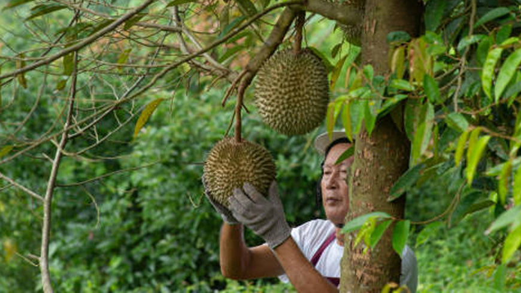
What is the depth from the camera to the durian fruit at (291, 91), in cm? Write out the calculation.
Edge pixels: (291, 47), (291, 135)
Real size across the line of sight ~ 21.8 cm
Size in pixels = 135 - 47 = 88 px
Focal length ~ 1440 px
Distance = focal length * real size / size in pixels = 1440 * 21.8 / 88 = 356.7 cm
